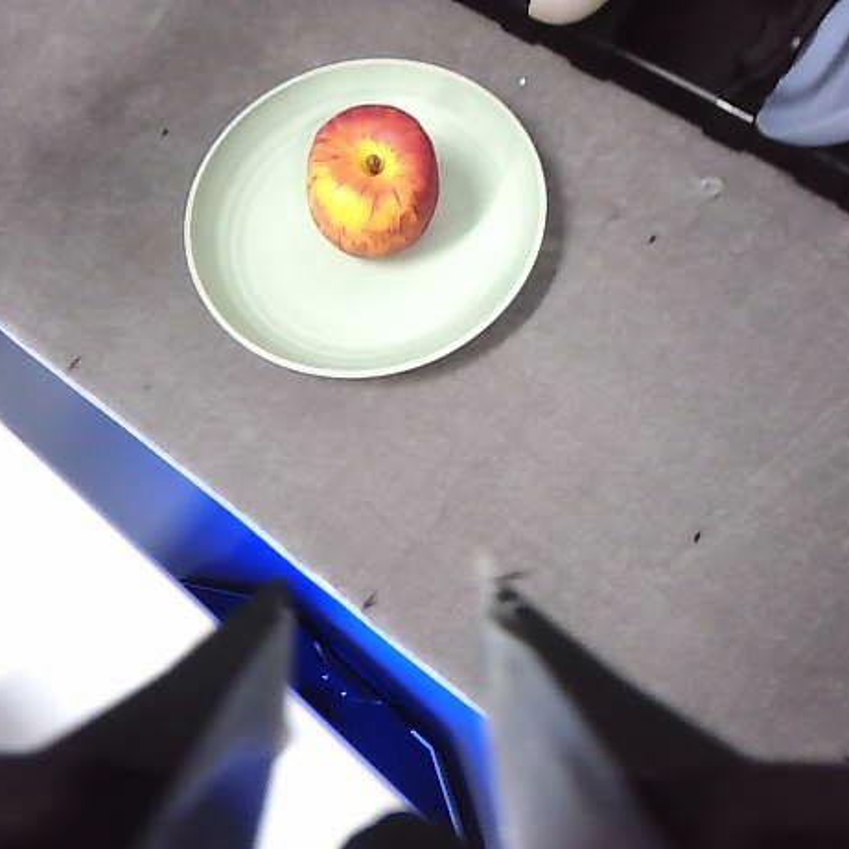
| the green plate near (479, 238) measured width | 19.8cm |
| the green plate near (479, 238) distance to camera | 46.0cm |
